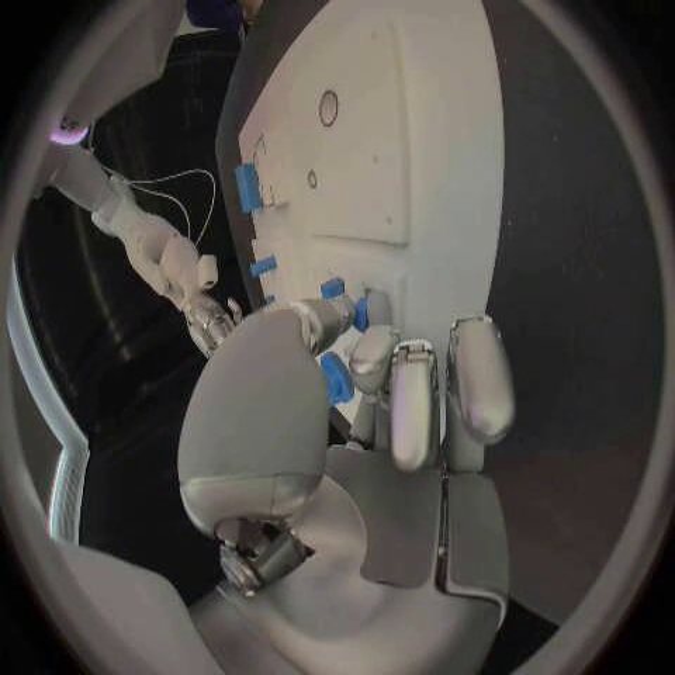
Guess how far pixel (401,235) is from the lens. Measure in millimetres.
About 101 millimetres.
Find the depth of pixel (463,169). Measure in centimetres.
About 6.6 centimetres.
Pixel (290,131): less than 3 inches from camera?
No.
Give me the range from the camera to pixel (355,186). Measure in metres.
About 0.111 metres.
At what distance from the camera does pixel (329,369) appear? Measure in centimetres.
About 23.5 centimetres.
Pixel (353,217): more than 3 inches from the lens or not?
Yes.
